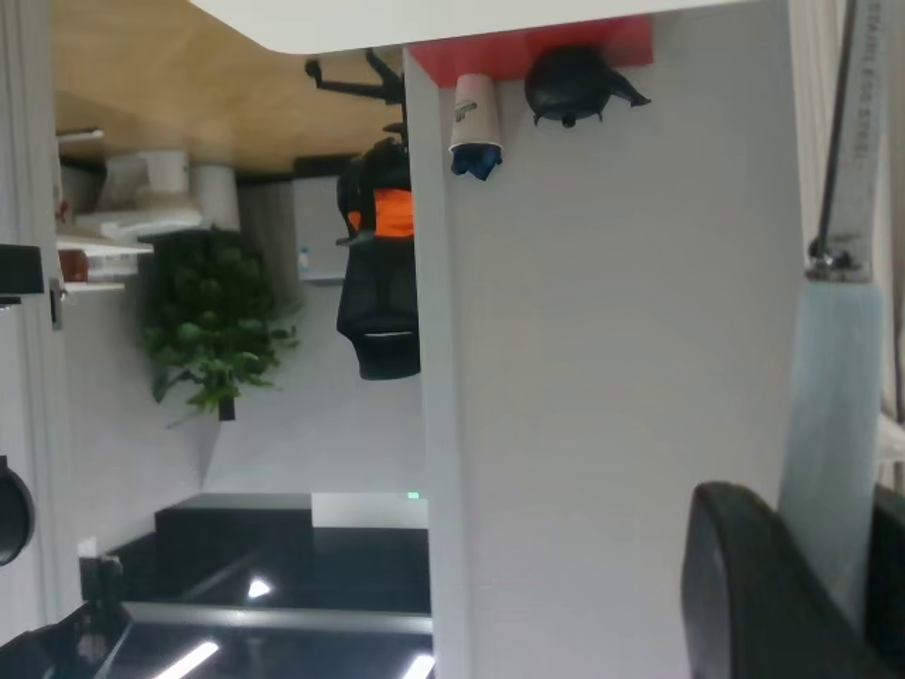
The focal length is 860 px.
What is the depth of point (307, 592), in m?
4.813
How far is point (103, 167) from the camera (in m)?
4.849
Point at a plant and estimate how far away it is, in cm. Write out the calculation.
Position in the image: (212, 334)
Edge pixels: (138, 336), (274, 302)
Apparent span = √((274 - 138)² + (336 - 302)²) = 140 px
Real span ≈ 79.2 cm
Distance from the camera = focal length × real span / apparent span = 860 × 79.2 / 140 = 486.5 cm
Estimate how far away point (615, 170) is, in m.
1.511
